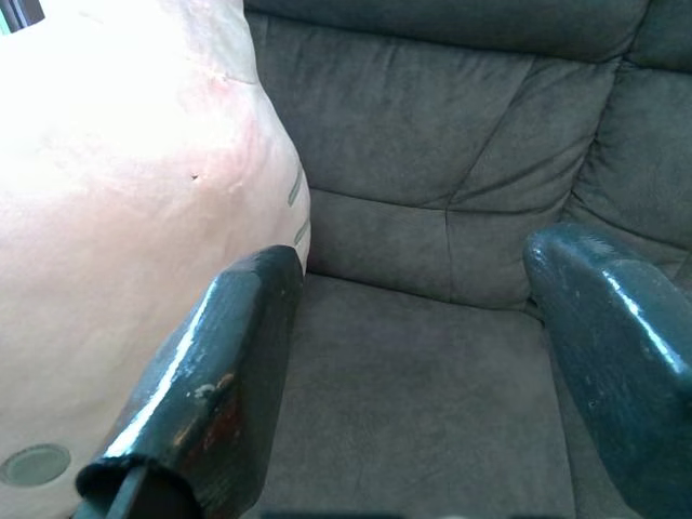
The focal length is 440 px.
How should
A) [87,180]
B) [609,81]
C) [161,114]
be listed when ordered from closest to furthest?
[87,180] < [161,114] < [609,81]

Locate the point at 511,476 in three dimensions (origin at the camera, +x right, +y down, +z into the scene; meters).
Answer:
(0.154, 0.210, 0.399)

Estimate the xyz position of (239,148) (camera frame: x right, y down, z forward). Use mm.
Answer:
(-72, -69, 300)

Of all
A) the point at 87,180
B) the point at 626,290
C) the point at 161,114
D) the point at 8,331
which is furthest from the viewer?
the point at 161,114

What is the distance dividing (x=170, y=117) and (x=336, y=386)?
0.991 ft

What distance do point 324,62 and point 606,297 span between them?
492 millimetres

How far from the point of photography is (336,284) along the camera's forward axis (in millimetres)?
579

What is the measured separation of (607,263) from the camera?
71 millimetres

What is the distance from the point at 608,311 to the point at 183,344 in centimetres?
6.4

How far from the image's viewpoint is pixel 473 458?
0.405 meters

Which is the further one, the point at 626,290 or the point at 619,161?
the point at 619,161

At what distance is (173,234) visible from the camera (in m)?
0.257

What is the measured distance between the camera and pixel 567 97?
48.7 centimetres

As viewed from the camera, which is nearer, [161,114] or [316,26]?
[161,114]

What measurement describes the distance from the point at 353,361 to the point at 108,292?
0.966 feet

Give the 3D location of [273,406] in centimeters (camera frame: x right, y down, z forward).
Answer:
(-1.2, 2.6, 7.2)

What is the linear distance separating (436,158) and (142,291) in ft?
1.221

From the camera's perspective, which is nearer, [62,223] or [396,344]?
[62,223]

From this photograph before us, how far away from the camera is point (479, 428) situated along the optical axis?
43.0 cm

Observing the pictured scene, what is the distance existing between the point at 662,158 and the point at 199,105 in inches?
19.11

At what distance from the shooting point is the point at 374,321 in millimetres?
529

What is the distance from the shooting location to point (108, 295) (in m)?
0.232

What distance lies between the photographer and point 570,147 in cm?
50.2
